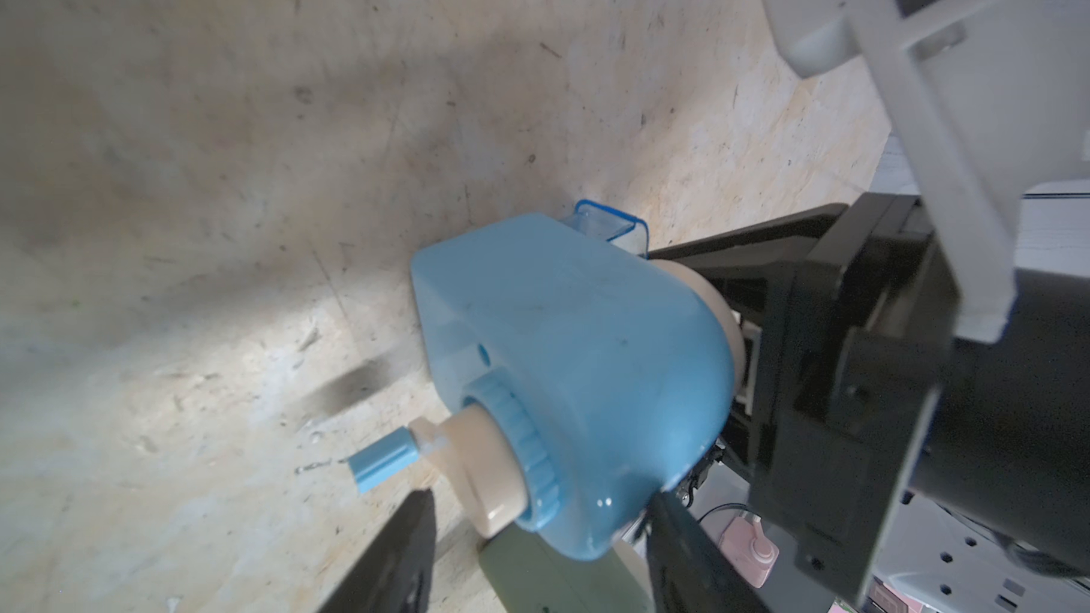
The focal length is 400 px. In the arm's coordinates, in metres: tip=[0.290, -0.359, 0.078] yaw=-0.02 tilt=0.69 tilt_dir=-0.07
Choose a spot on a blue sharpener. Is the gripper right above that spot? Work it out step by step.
Blue sharpener: pixel (568, 343)
Going straight down, the gripper lands at: (521, 492)
Gap right in the picture: about 0.014 m
Gap up in the picture: about 0.033 m
Picture right, in the arm's axes = (cos(yaw), sin(yaw)) = (cos(-0.02), sin(-0.02)) = (1.000, -0.020)
Picture up, in the arm's axes = (-sin(yaw), cos(yaw)) = (0.020, 1.000)
Move = gap right * picture right + gap up * picture up = 0.014 * (1.000, -0.020) + 0.033 * (0.020, 1.000) = (0.015, 0.033) m
New position = tip + move = (0.290, -0.359) + (0.015, 0.033) = (0.305, -0.326) m
Length of the move = sqrt(0.015^2 + 0.033^2) = 0.036 m
Lined up (within 0.02 m)? 0.036 >= 0.02, so no
